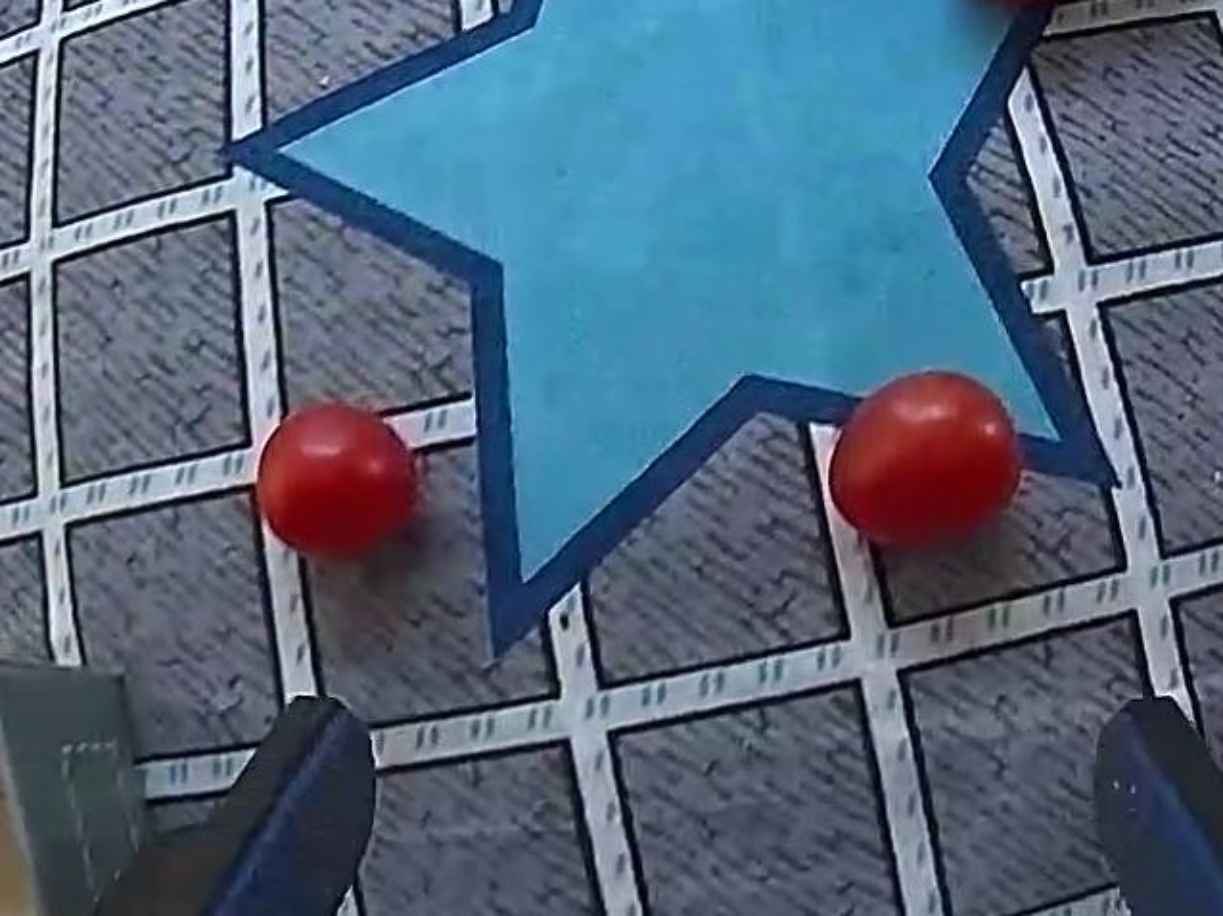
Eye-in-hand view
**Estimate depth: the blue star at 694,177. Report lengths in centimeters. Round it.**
Roughly 17 cm from the viewpoint.

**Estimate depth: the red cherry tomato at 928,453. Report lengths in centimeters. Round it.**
Roughly 14 cm from the viewpoint.

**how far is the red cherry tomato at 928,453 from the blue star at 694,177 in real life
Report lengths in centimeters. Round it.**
Around 6 cm.

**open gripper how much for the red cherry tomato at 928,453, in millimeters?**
It's about 24 mm across.

